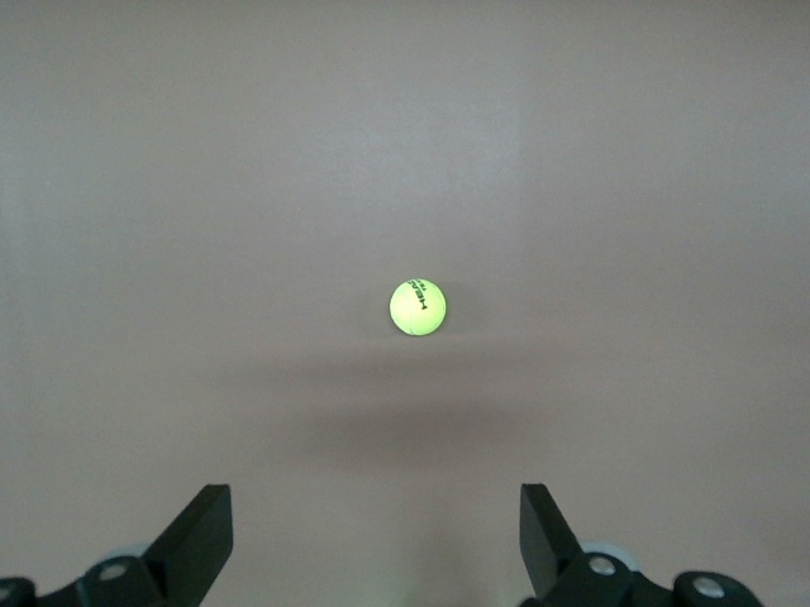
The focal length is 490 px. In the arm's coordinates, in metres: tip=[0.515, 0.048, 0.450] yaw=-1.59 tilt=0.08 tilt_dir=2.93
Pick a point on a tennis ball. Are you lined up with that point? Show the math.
Tennis ball: pixel (418, 300)
Spot straight below the gripper: (405, 303)
Error right in the picture ≈ 0.014 m
Error up in the picture ≈ 0.004 m
Picture right, in the arm's axes = (cos(yaw), sin(yaw)) = (cos(-1.59), sin(-1.59)) = (-0.019, -1.000)
Picture up, in the arm's axes = (-sin(yaw), cos(yaw)) = (1.000, -0.019)
Move = error right × picture right + error up × picture up = 0.014 × (-0.019, -1.000) + 0.004 × (1.000, -0.019) = (0.004, -0.014) m
Goal = tip + move = (0.515, 0.048) + (0.004, -0.014) = (0.519, 0.034) m
Length of the move = √(0.004² + (-0.014)²) = 0.015 m
Lined up (within 0.02 m)? 0.015 < 0.02, so yes
